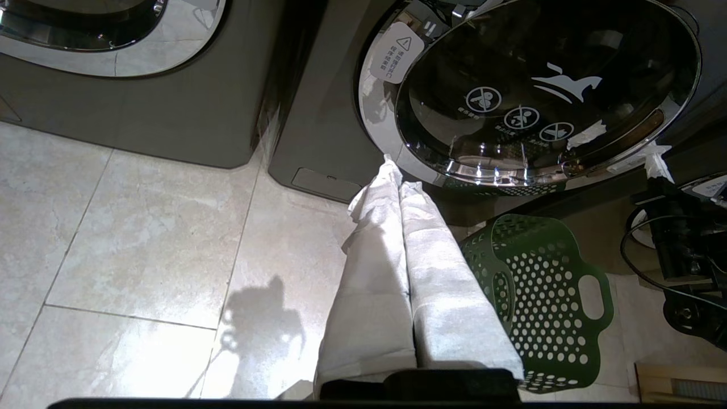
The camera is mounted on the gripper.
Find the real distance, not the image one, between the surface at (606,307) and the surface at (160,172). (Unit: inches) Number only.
43.4
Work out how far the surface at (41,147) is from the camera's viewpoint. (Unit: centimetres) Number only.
84.1
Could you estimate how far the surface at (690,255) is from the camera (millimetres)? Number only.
526
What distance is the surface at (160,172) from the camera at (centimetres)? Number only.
91.9
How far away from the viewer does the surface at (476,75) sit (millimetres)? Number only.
561
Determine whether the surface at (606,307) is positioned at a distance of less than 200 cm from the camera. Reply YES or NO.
YES
